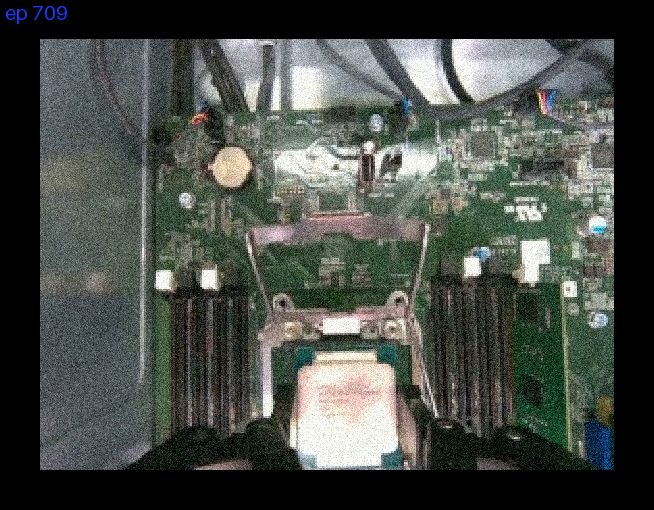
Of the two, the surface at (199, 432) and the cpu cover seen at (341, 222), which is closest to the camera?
the surface at (199, 432)
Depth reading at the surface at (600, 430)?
~15.5 centimeters
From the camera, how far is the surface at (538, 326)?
~14.5 centimeters
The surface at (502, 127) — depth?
~17.6 centimeters
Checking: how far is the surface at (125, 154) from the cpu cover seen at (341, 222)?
~10.2 centimeters
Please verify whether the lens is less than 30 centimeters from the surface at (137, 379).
yep
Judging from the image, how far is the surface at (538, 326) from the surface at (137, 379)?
~17.6 centimeters
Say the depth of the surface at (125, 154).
~15.8 centimeters
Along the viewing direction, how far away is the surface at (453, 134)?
~17.6 centimeters
